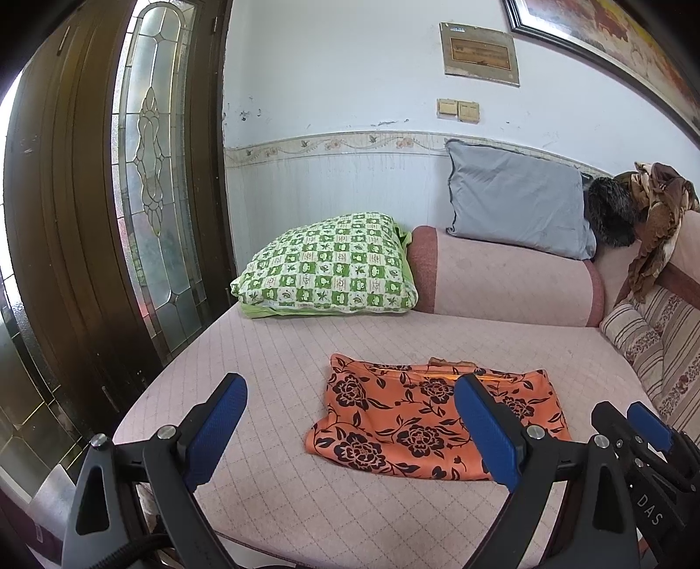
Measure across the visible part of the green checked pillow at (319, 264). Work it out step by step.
Physical size ≈ 47.3 cm
Opposite edges: (246, 267), (407, 261)
Size in the image = √((407 − 246)² + (267 − 261)²) = 161 px
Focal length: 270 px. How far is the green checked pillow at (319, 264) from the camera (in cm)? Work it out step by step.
Depth = focal length × physical size ÷ size in the image = 270 × 47.3 ÷ 161 = 79.3 cm
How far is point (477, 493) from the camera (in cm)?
28.7
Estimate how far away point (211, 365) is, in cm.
55.5
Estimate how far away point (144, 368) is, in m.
0.76
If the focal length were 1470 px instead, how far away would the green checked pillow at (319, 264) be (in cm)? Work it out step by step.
Depth = focal length × physical size ÷ size in the image = 1470 × 47.3 ÷ 161 = 431.9 cm
